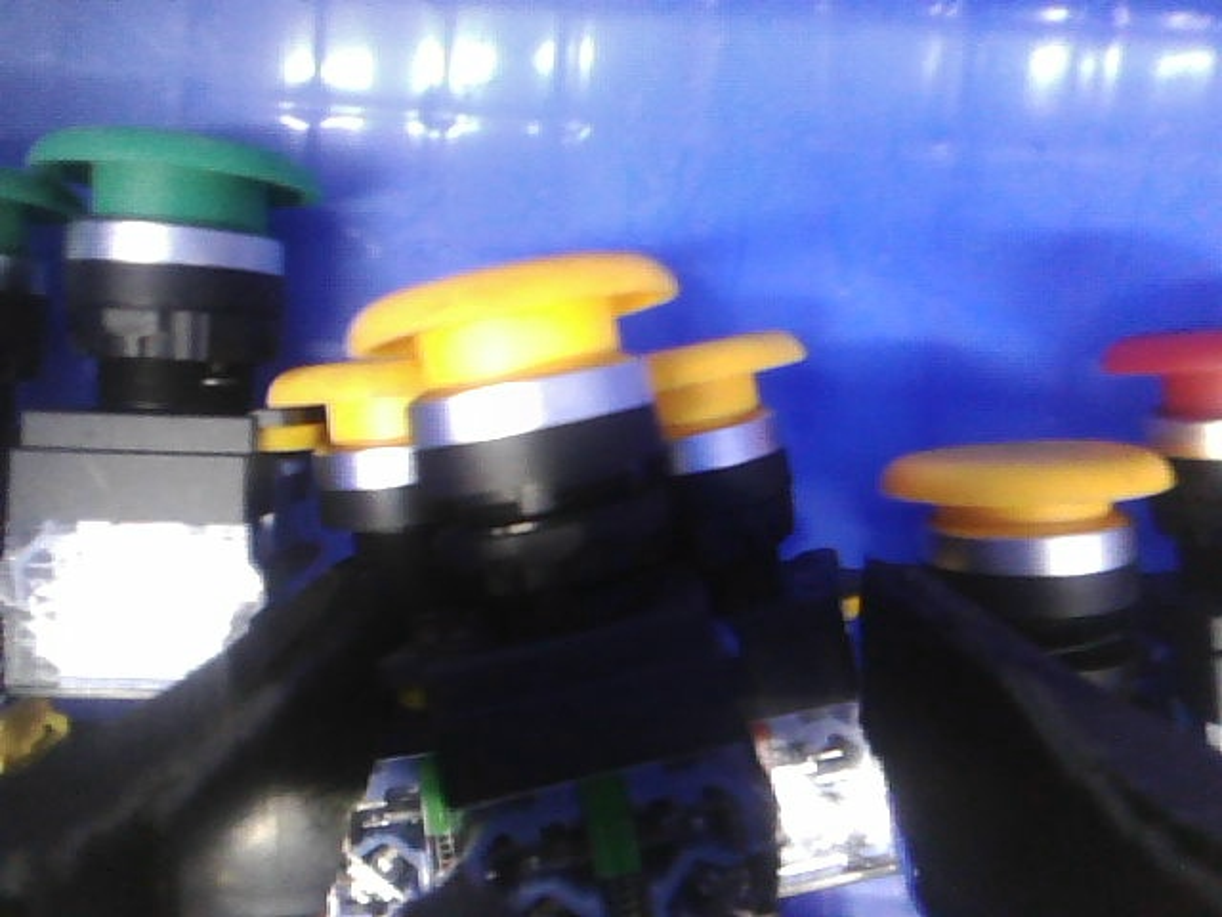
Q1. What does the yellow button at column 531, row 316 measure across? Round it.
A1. 1 cm

